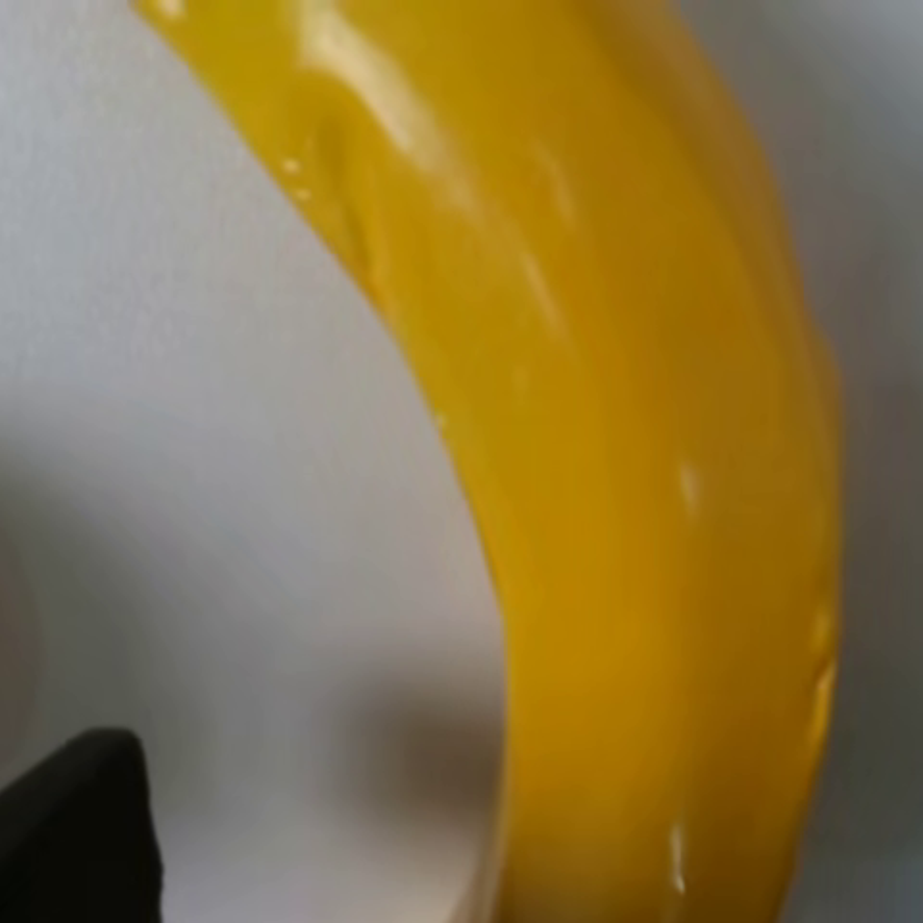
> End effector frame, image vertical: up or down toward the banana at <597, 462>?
Up.
